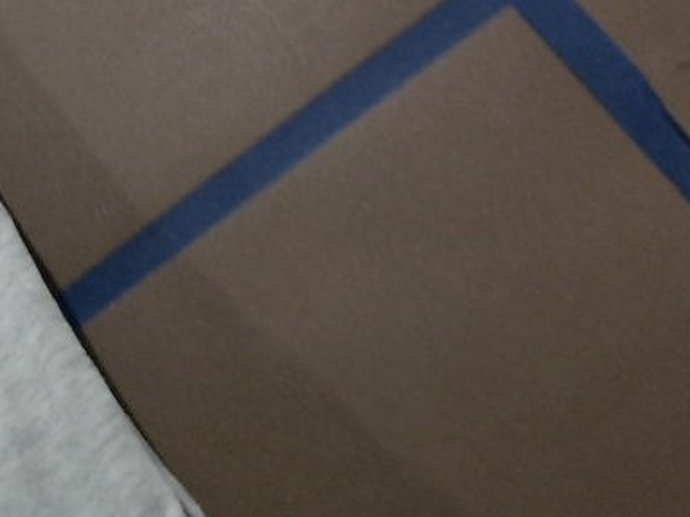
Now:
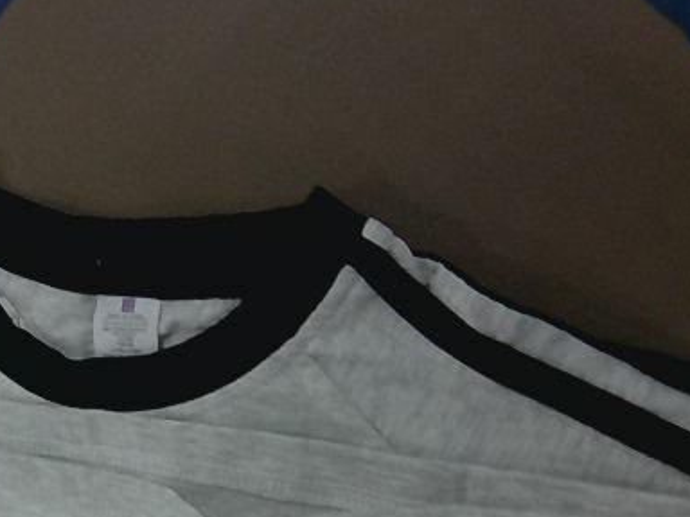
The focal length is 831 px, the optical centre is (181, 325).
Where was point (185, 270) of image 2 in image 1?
out of view
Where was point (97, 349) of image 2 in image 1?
out of view
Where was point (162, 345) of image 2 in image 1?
out of view
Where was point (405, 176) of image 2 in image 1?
out of view
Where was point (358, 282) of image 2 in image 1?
out of view
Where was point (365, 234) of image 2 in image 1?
out of view
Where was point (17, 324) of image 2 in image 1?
out of view
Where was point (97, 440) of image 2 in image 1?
out of view
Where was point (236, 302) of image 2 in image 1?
out of view
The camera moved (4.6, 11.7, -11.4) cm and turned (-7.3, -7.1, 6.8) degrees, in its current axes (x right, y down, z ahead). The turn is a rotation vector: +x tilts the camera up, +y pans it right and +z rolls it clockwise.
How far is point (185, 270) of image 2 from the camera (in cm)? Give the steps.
Match in image 1: out of view, so can't triangulate
Depth by eye ≈ 29.5 cm
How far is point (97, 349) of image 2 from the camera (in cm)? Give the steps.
Match in image 1: out of view, so can't triangulate
Depth by eye ≈ 31.2 cm
